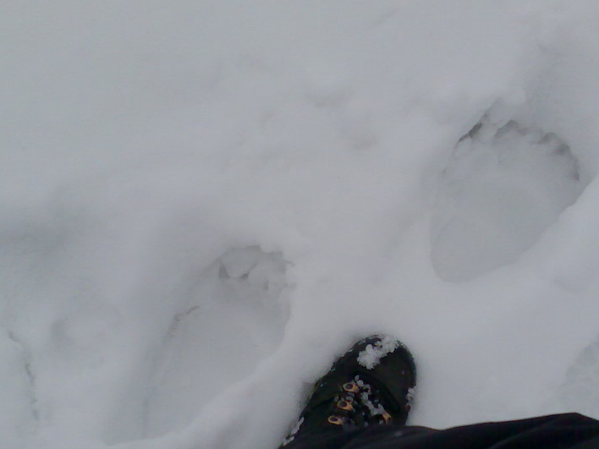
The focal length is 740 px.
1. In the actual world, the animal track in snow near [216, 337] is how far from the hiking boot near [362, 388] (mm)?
172 millimetres
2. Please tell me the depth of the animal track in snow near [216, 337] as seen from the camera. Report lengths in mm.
819 millimetres
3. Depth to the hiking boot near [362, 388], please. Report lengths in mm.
773 millimetres
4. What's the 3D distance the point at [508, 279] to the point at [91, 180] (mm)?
454 millimetres
